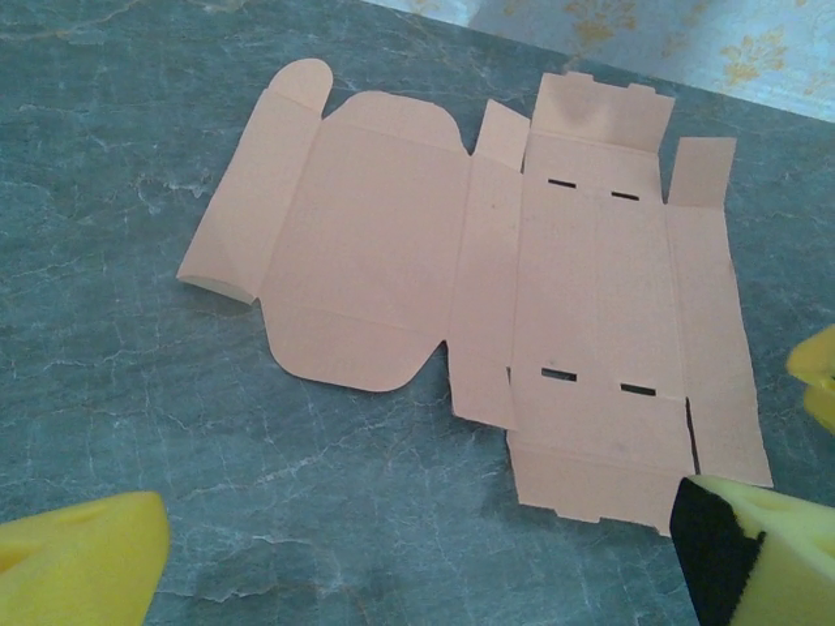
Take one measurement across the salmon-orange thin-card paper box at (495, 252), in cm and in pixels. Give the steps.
Real size ≈ 34.8 cm
Opposite edges: (244, 133), (751, 374)
Apparent size = √((751 - 244)² + (374 - 133)²) = 561 px
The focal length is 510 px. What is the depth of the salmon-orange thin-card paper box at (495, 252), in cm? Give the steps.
Depth = focal length × real size / apparent size = 510 × 34.8 / 561 = 31.6 cm
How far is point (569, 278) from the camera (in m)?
0.321
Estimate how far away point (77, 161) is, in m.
0.281
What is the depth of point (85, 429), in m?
0.221
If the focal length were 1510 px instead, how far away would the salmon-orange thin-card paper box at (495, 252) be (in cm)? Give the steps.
Depth = focal length × real size / apparent size = 1510 × 34.8 / 561 = 93.7 cm
